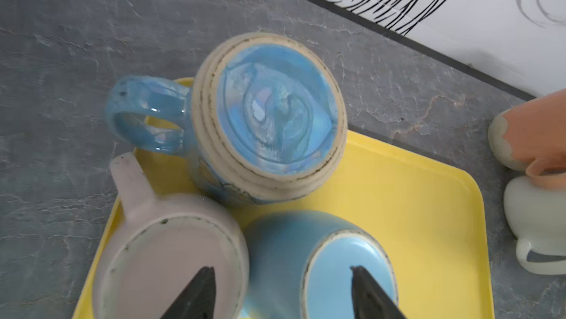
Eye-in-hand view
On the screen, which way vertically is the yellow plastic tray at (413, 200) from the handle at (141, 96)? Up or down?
Down
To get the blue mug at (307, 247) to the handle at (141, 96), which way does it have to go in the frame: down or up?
Up
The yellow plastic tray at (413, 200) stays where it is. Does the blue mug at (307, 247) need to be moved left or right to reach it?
Right
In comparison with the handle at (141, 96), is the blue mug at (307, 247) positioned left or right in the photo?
Right
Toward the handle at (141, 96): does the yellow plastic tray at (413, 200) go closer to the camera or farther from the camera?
Closer
